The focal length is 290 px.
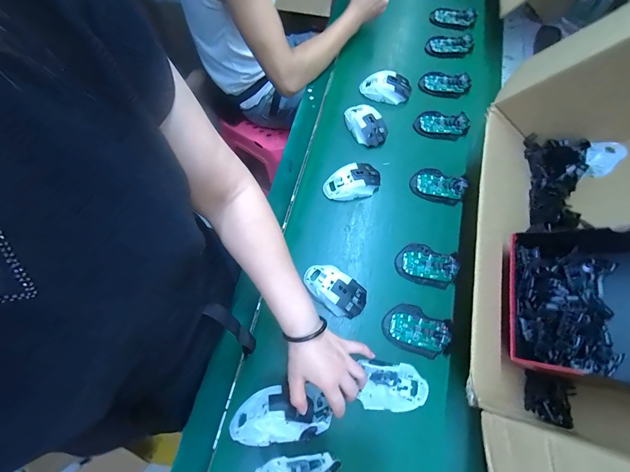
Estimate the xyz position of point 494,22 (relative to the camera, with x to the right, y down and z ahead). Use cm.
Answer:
(46.4, -55.1, 76.0)

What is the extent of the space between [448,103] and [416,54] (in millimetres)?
171

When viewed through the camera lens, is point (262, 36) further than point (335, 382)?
Yes

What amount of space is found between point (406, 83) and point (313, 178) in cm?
32.5

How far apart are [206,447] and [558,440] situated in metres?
0.45

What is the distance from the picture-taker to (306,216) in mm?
596

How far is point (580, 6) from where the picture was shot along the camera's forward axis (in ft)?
2.25

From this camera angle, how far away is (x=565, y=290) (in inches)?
16.59

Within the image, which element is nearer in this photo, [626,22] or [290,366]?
[290,366]

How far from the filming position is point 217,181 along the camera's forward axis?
322 mm

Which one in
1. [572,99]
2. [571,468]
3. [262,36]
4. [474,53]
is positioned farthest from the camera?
[474,53]

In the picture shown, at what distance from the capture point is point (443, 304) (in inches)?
20.39

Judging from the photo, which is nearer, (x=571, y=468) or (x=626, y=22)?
(x=571, y=468)

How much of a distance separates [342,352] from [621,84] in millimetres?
594

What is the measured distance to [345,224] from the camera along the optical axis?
583 mm

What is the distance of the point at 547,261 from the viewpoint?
1.413 feet

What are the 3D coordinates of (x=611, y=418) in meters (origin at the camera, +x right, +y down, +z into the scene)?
(0.404, 0.249, 0.402)

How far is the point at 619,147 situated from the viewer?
1.719 feet

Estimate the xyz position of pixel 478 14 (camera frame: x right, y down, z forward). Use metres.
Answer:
(0.429, -0.583, 0.774)

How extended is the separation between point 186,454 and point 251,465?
0.10 m

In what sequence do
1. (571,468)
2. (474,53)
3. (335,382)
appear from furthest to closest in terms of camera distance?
(474,53) → (335,382) → (571,468)

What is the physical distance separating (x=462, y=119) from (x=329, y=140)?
0.966 feet

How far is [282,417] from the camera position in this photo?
1.304 ft
